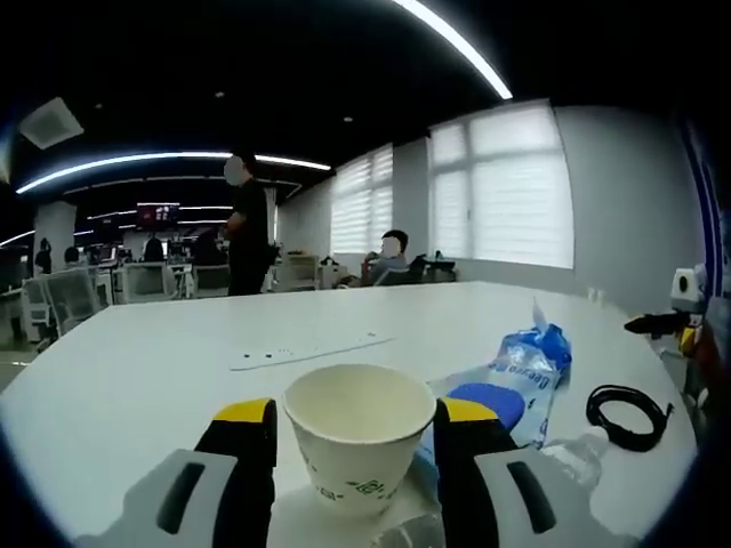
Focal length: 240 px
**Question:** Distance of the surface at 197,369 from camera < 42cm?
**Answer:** yes

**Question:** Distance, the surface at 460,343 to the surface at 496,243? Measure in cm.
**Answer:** 219.3cm

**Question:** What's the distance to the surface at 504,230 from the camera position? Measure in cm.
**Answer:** 207.3cm

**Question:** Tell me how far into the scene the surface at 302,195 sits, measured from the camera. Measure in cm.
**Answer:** 525.3cm

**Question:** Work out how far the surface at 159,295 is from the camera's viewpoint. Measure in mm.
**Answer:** 1871mm

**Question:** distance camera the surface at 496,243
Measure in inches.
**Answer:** 85.1in

